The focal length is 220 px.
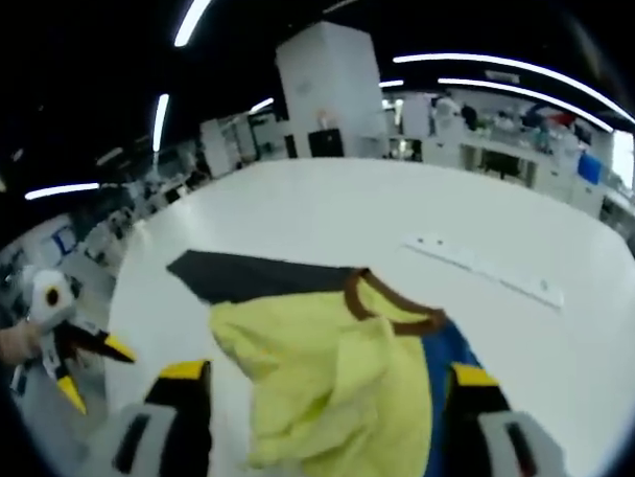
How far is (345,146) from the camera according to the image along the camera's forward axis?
98.32 inches

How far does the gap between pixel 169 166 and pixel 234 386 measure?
609.5cm

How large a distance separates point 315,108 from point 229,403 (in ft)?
9.755

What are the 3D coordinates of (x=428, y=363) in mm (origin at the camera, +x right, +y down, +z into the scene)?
(108, 119, 167)

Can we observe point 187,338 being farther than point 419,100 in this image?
No

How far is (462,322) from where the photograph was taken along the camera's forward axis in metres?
0.200

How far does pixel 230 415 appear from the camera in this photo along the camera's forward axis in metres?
0.155

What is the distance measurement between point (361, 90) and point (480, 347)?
3085 mm

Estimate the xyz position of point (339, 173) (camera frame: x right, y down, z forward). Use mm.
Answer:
(89, -266, 859)

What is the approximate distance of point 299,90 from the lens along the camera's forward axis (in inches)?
98.42

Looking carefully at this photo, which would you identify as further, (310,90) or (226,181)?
(310,90)

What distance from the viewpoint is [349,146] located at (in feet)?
8.284

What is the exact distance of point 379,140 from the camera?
2710 millimetres

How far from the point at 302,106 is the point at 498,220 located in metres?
2.908

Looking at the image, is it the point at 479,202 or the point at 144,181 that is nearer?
the point at 479,202

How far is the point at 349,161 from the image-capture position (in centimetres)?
103.8

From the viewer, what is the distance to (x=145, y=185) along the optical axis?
13.792ft

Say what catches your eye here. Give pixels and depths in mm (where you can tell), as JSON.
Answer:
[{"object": "garment", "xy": [335, 401]}, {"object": "brown collar", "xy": [393, 301], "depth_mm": 247}]
